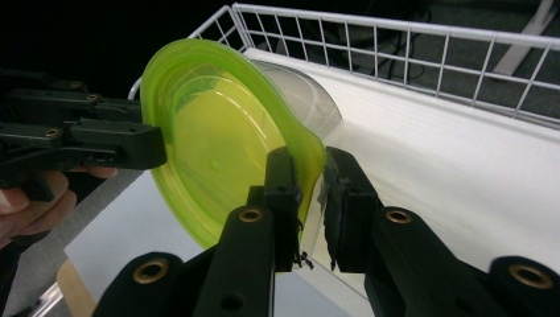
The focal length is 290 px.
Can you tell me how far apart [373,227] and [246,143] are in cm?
7.6

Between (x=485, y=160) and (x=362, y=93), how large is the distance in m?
0.103

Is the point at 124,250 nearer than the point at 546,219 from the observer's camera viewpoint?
No

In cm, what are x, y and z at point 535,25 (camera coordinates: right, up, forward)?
(113.9, 58.9, 127.2)

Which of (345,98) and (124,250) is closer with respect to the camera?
(345,98)

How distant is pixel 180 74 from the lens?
13.4 cm

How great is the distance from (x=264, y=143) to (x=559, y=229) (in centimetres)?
17.1

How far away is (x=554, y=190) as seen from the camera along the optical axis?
6.39 inches

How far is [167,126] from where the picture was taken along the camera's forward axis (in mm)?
160

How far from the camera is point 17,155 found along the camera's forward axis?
0.467ft

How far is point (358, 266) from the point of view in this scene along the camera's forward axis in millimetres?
76

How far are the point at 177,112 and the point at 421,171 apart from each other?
162 mm

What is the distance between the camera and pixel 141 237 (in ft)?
1.562

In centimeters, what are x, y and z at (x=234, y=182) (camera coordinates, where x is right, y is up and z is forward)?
(-2.3, -1.3, 14.8)

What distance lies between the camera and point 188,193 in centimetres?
16.8

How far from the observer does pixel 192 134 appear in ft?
0.490

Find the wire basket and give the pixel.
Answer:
[395,45]

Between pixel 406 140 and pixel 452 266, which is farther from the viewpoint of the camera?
pixel 406 140
